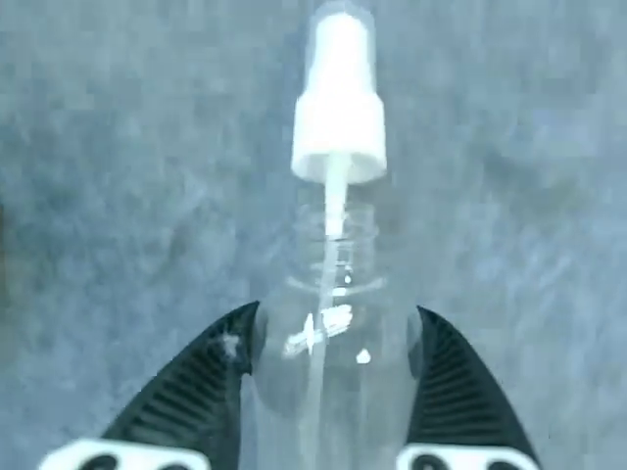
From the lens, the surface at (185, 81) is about 14cm away.
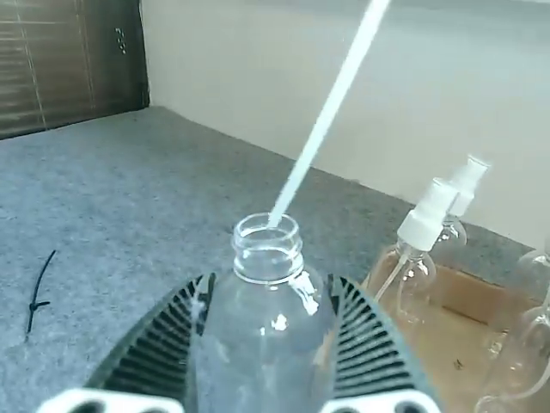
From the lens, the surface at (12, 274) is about 34cm away.
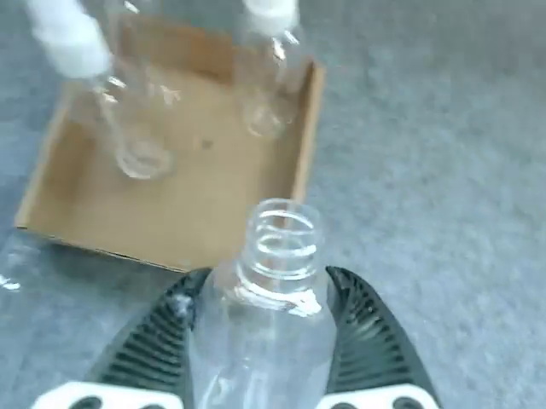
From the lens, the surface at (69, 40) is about 15cm away.
